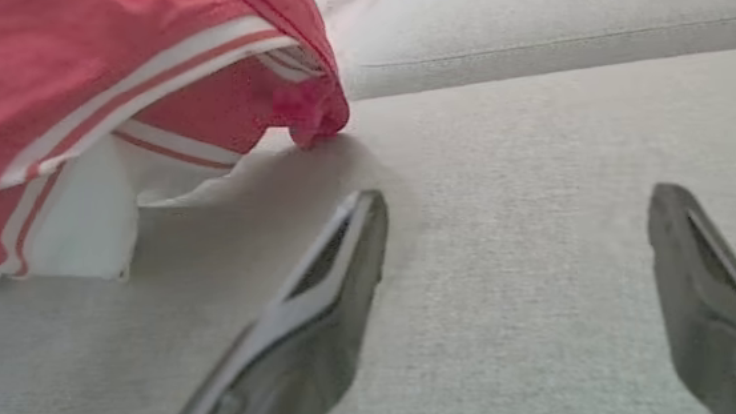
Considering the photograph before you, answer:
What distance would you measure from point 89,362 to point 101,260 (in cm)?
4.3

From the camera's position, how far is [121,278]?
1.045ft

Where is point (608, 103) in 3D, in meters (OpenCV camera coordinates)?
(0.132, -0.057, 0.342)

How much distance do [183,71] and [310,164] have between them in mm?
123

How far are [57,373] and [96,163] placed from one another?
8.1 centimetres

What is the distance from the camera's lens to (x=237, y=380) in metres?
0.08

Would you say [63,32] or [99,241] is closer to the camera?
[63,32]

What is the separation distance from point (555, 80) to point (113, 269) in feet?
0.85

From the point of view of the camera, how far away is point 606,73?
383 mm

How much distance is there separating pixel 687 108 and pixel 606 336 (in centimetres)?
16.6

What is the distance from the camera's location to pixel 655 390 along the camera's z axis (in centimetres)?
18.5

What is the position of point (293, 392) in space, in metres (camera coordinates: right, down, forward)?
(-0.008, 0.021, 0.081)

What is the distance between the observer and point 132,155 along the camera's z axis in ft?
0.98

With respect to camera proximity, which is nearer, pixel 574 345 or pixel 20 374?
pixel 574 345

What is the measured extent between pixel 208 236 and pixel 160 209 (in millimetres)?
49

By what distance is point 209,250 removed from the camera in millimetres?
316

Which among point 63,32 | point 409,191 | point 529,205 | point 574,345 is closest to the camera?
point 574,345

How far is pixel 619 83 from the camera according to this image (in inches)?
14.35

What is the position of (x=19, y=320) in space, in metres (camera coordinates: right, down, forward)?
(-0.146, 0.047, 0.320)

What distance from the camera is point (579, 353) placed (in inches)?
8.05

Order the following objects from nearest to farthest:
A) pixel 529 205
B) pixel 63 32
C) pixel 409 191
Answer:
pixel 63 32
pixel 529 205
pixel 409 191

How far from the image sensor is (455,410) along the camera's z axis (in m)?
0.20

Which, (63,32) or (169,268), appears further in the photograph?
(169,268)
